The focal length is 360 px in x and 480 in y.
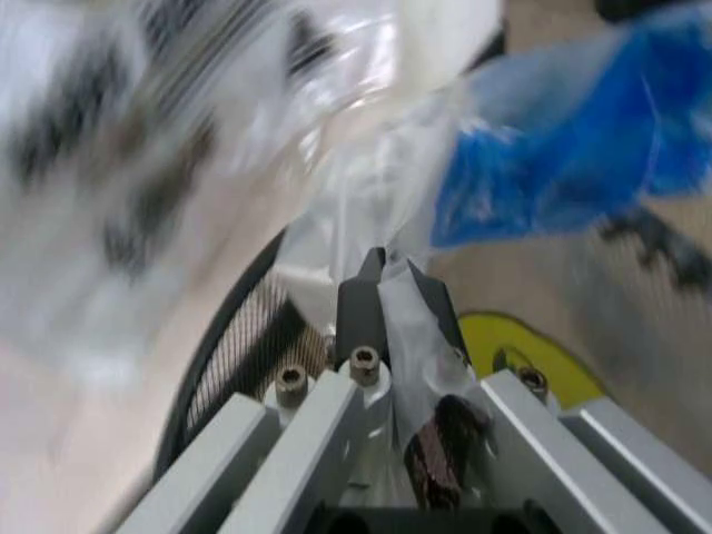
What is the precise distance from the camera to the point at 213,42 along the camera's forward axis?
24.7 centimetres

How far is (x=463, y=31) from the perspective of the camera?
52.4 centimetres

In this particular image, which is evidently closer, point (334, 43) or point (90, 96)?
point (90, 96)

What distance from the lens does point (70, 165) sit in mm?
204

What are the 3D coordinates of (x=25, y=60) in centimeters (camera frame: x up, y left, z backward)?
(7.9, 16.4, -17.9)

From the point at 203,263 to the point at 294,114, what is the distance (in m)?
0.125

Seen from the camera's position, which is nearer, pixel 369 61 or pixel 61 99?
pixel 61 99

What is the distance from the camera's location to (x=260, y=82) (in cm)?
28.7

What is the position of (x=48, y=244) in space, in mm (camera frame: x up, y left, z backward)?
(12, 176, -207)

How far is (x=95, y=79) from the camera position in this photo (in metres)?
0.201

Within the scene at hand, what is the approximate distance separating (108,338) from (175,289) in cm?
5.1

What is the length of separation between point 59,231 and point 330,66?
0.218m

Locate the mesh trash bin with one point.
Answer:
(239, 356)

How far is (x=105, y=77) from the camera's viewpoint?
0.205 meters

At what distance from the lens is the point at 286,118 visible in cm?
31.6

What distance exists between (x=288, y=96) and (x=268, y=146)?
3.6 centimetres

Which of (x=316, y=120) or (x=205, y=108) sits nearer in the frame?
(x=205, y=108)

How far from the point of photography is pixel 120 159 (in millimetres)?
224
